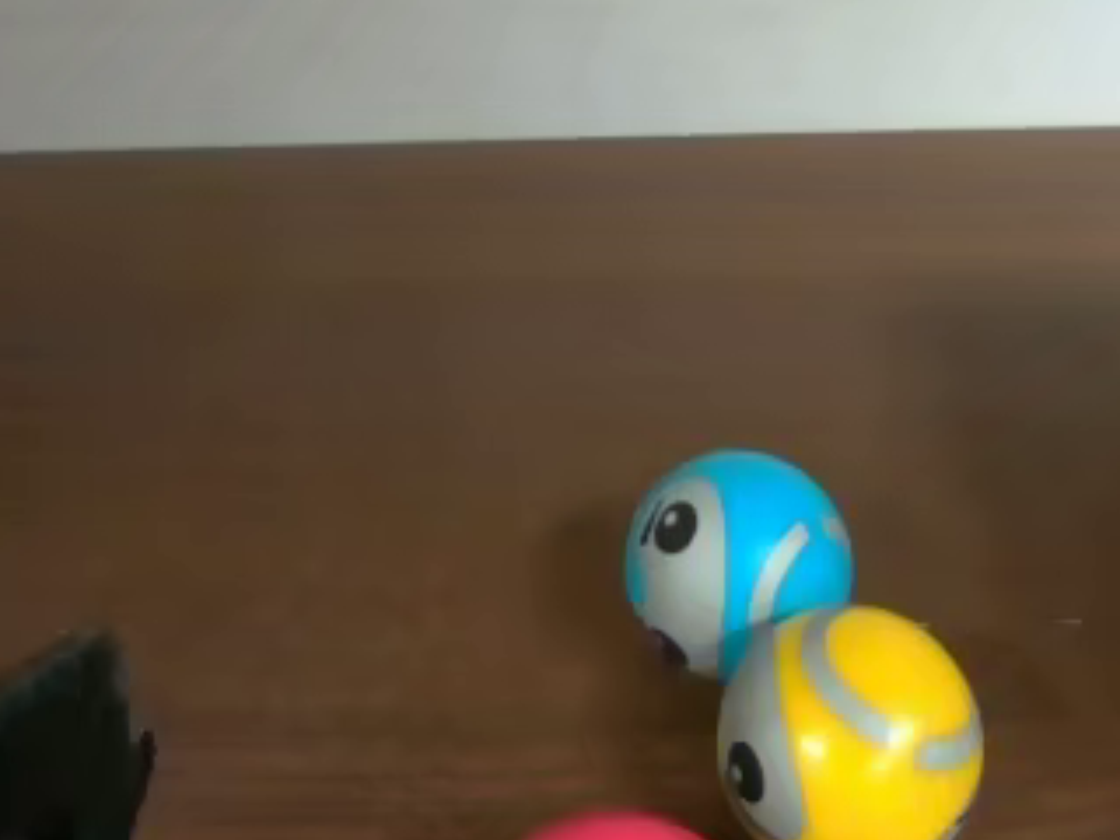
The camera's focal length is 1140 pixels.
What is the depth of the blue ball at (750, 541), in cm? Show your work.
Actual span ≈ 5.5 cm
Edges: (639, 612), (823, 496)
Span in pixels = √((823 − 639)² + (612 − 496)²) = 218 px
Depth = focal length × actual span ÷ span in pixels = 1140 × 5.5 ÷ 218 = 28.8 cm
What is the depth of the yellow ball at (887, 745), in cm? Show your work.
Actual span ≈ 5.5 cm
Edges: (719, 745), (981, 745)
Span in pixels = 981 − 719 = 262 px
Depth = focal length × actual span ÷ span in pixels = 1140 × 5.5 ÷ 262 = 23.9 cm
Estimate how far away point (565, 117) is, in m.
0.625
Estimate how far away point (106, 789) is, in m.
0.089
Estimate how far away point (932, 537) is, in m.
0.351
